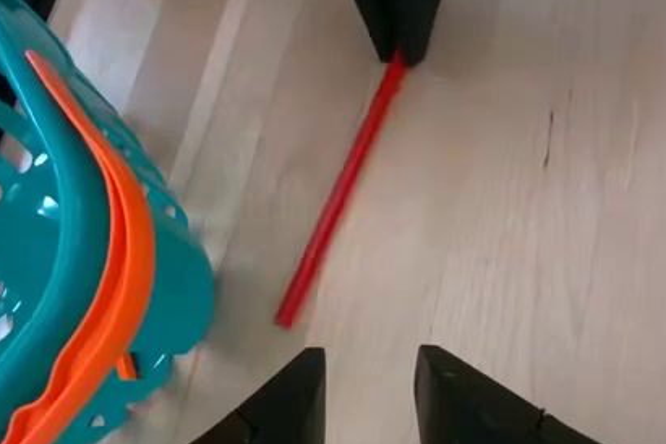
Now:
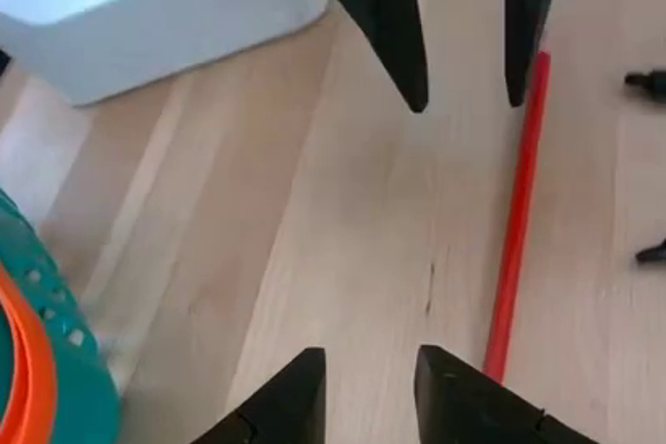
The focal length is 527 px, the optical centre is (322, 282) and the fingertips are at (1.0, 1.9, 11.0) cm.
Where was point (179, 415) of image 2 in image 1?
[267, 298]
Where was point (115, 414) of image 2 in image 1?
[210, 291]
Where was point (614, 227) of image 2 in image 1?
out of view
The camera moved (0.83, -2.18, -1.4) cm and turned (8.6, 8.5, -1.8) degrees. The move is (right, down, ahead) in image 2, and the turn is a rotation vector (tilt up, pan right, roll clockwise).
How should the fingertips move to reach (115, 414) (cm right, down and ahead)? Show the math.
Same point in image 1: (210, 291)
Lens distortion: small
Corrected for the turn = (210, 291) rotated by (-8.6, -8.5, 1.8) degrees = (121, 368)
Disparity in y = 368 - 414 = -46 px
Pixels from centre = 368 - 282 = 86 px
Depth = (focal length * move down - pixels from centre * move ahead) / disparity = (527 * (-2.18) - 86 * (-1.4)) / (-46) = (-1148.86 - (-120.4)) / (-46) = -1028.46 / (-46) = 22.4 cm
Right of the camera = (x - centre x) * depth / focal length = (115 - 322) * 22.4 / 527 = -8.8 cm
Down from the camera = (y - centre y) * depth / focal length = (414 - 282) * 22.4 / 527 = 5.6 cm
Offset = (right, down, depth) - fingertips = (-8.8, 5.6, 22.4) - (1.0, 1.9, 11.0) = (-9.8, 3.7, 11.4) cm
Between the fingers? no
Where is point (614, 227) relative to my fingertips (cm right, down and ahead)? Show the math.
Same point in image 1: out of view, so can't triangulate
Depth by eye: about 20.3 cm
Right of the camera: about 11.4 cm
Down from the camera: about -2.1 cm
Offset = (right, down, depth) - fingertips = (11.4, -2.1, 20.3) - (1.0, 1.9, 11.0) = (10.4, -4.0, 9.3) cm
Between the fingers? no
